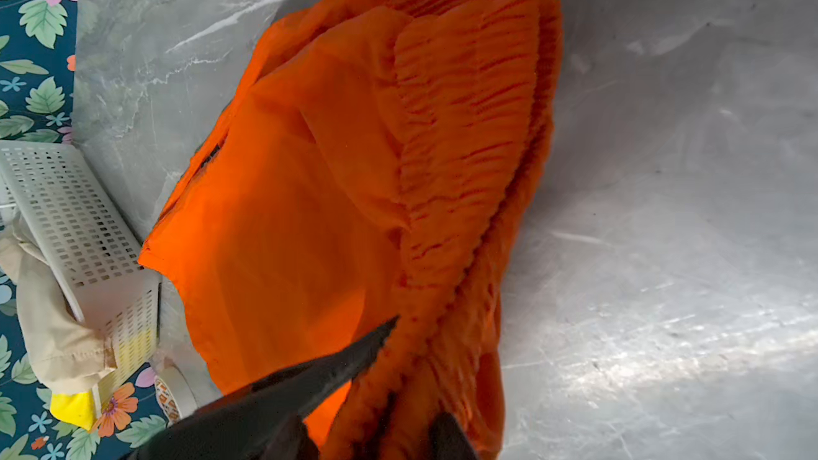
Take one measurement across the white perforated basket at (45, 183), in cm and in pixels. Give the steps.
True span: about 33.9 cm
Opposite edges: (30, 142), (139, 366)
Span in pixels = sqrt((139 - 30)^2 + (366 - 142)^2) = 249 px
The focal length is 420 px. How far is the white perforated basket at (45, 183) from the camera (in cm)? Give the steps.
Distance = focal length * true span / span in pixels = 420 * 33.9 / 249 = 57.2 cm
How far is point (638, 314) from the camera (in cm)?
16.5
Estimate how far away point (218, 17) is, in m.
0.300
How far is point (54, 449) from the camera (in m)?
0.687
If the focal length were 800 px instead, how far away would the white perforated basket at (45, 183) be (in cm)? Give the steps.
Distance = focal length * true span / span in pixels = 800 * 33.9 / 249 = 108.9 cm
